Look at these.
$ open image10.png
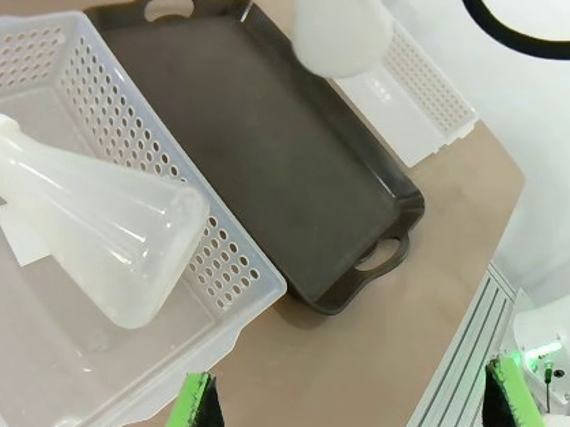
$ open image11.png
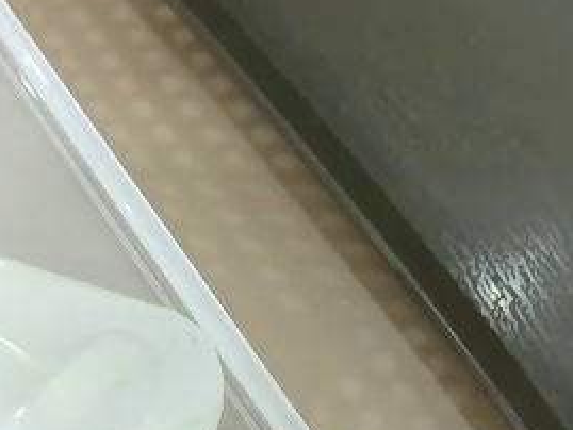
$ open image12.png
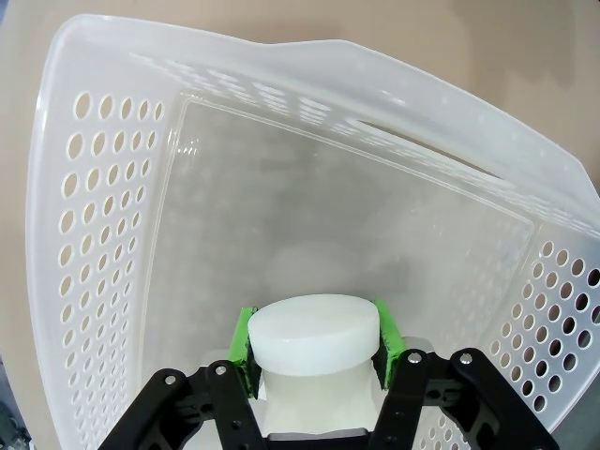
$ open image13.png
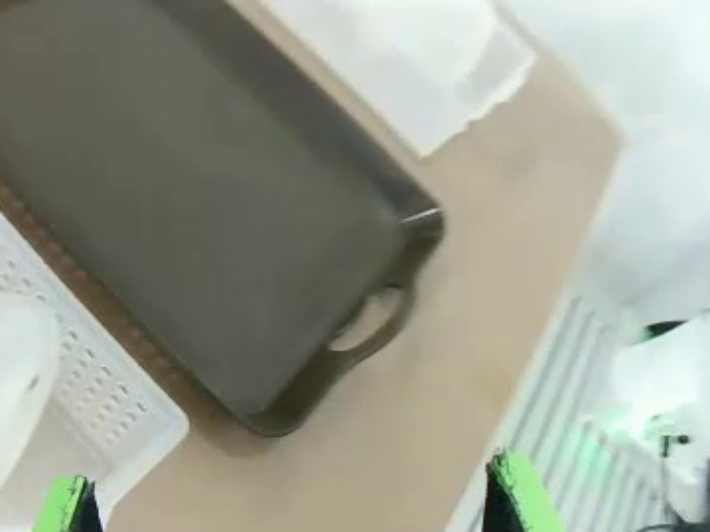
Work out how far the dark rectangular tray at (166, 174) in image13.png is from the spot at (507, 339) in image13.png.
316 mm

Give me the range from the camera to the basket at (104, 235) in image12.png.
115 mm

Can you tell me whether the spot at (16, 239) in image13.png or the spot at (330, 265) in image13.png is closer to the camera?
the spot at (16, 239) in image13.png

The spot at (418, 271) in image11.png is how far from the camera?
247 mm

